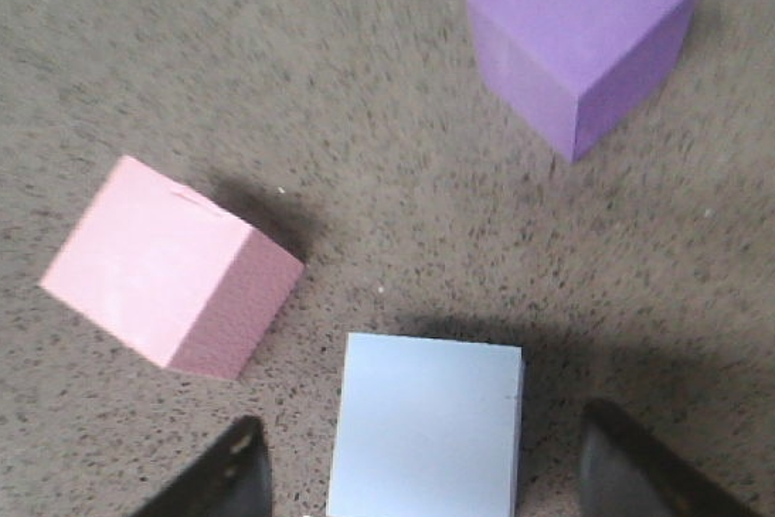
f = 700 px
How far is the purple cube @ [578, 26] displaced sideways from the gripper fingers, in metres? right: 0.053 metres
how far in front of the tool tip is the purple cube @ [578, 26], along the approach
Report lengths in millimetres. 166 millimetres
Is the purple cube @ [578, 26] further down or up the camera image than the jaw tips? up
